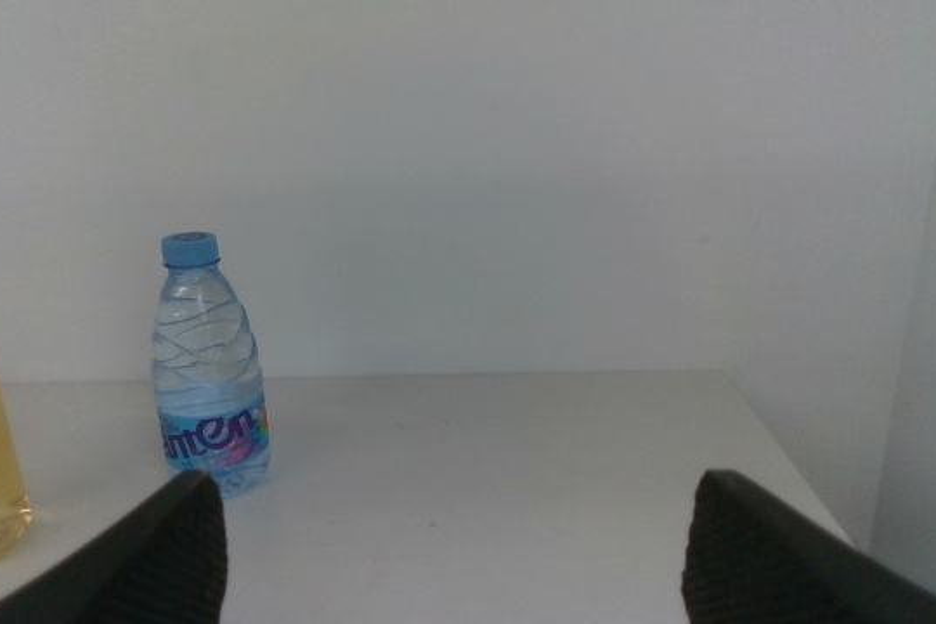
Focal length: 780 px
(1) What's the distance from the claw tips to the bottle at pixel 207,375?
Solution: Around 37.2 cm, I'd say.
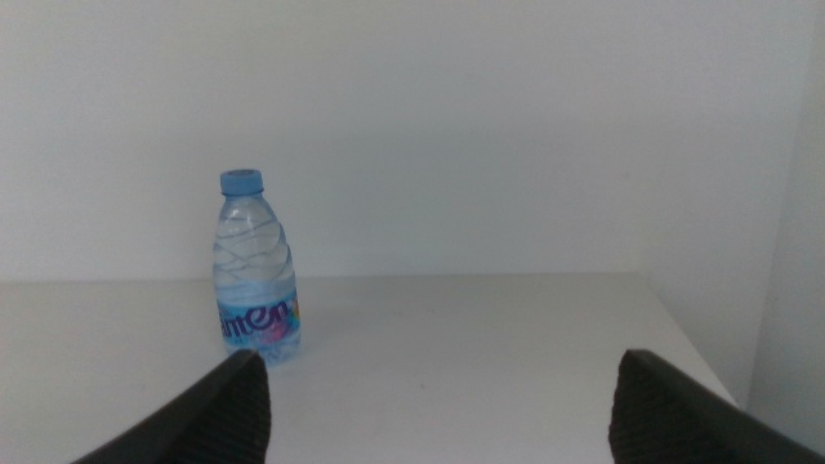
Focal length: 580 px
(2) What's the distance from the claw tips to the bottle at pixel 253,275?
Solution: Around 37.1 cm, I'd say.
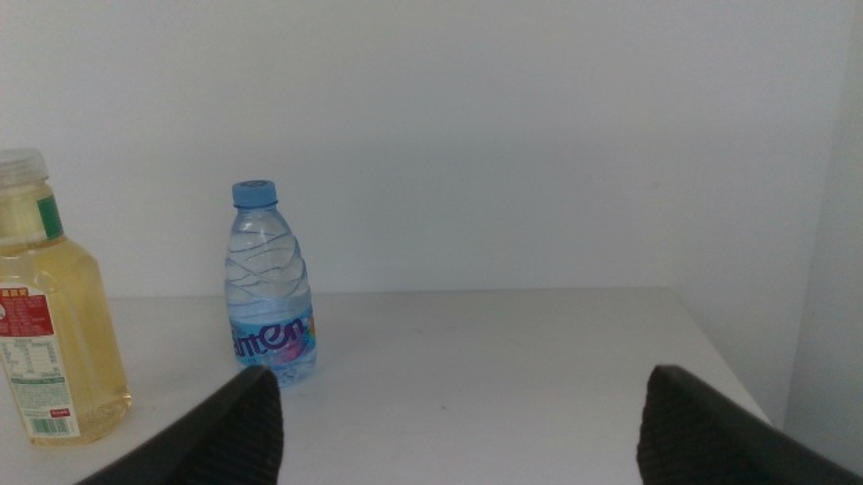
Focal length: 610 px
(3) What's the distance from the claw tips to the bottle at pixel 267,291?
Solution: Around 37.2 cm, I'd say.
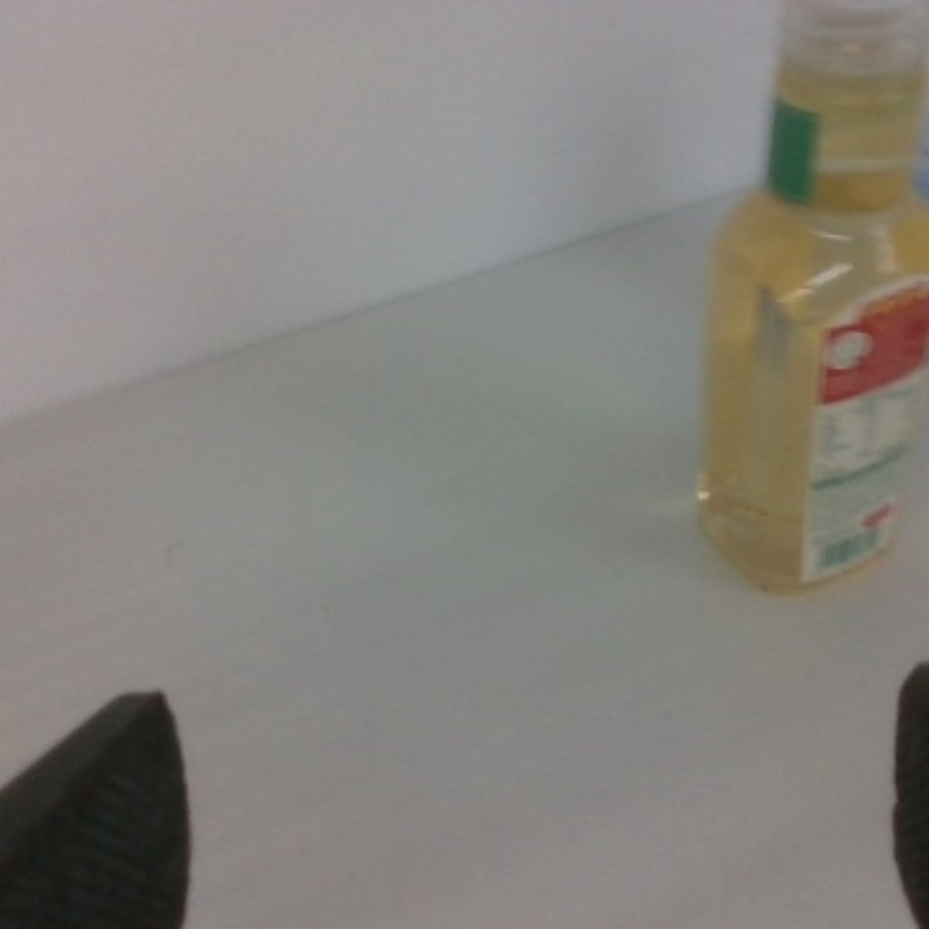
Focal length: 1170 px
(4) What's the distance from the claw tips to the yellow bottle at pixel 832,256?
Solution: Around 23.6 cm, I'd say.
